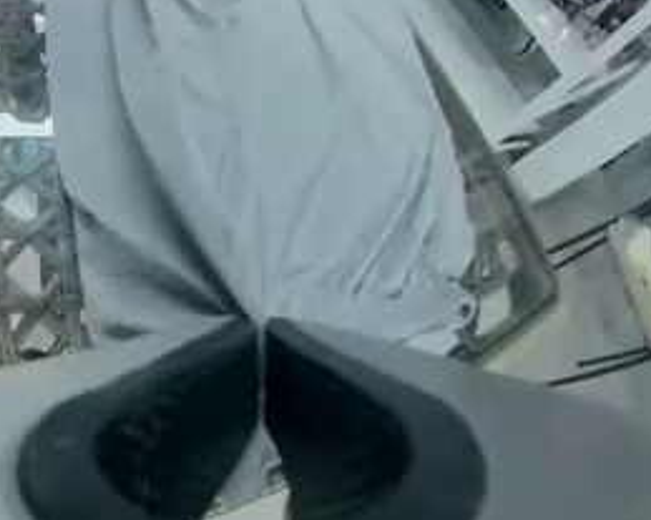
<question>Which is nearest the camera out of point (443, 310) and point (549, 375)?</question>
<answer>That's point (443, 310).</answer>
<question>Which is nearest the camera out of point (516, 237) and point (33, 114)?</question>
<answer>That's point (33, 114).</answer>
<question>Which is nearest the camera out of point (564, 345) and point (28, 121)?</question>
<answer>That's point (28, 121).</answer>
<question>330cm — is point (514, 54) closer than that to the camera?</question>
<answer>yes</answer>
